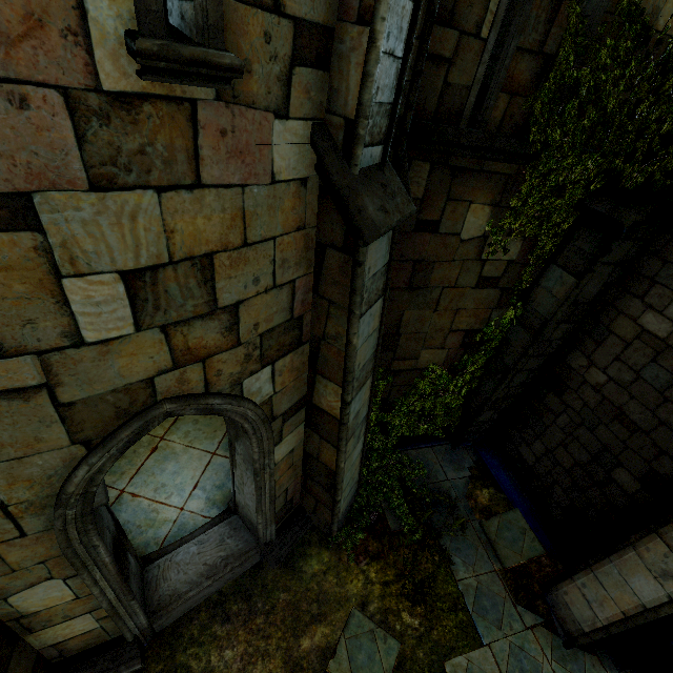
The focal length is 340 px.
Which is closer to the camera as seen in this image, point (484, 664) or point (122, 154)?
point (122, 154)

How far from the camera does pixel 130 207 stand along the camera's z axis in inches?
74.2

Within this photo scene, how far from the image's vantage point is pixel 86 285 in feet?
6.41

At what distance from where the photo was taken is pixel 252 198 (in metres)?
2.39

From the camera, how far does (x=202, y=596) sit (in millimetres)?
5023

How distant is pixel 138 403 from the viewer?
256 centimetres

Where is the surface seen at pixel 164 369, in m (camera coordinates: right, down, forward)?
(-1.30, 0.25, 2.55)

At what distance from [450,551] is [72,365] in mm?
6308

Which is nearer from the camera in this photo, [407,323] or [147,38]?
[147,38]

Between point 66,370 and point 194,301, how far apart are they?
0.88 m

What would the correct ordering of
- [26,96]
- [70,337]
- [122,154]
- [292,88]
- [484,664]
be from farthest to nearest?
[484,664]
[292,88]
[70,337]
[122,154]
[26,96]

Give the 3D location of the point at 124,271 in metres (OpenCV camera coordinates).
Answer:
(-1.28, -0.39, 2.03)

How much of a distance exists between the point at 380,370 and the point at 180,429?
434cm

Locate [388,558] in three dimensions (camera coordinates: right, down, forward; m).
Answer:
(0.87, 3.74, 5.65)

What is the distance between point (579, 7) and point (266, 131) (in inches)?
147

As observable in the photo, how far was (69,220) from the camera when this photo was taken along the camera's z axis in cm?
175

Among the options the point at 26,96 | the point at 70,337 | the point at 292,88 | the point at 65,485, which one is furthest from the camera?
the point at 65,485

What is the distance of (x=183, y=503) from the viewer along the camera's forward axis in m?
5.91

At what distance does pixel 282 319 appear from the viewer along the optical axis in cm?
326

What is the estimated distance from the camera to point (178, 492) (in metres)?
6.04

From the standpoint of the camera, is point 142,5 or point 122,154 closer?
point 142,5

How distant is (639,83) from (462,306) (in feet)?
11.8

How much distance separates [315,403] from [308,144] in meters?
2.90
